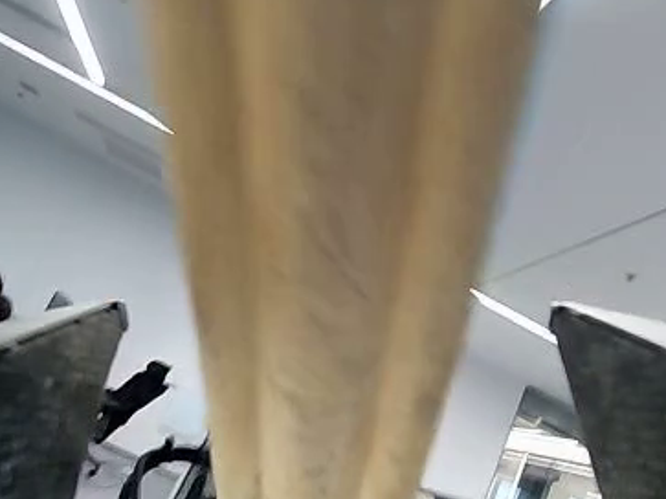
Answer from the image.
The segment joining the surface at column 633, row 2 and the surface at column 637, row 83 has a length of thirty centimetres.
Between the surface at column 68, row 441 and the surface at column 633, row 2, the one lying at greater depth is the surface at column 633, row 2.
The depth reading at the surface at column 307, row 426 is eleven centimetres.
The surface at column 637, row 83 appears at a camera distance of one hundred eighty-five centimetres.
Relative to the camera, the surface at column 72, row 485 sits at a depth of eight centimetres.
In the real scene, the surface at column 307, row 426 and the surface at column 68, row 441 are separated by five centimetres, point to point.
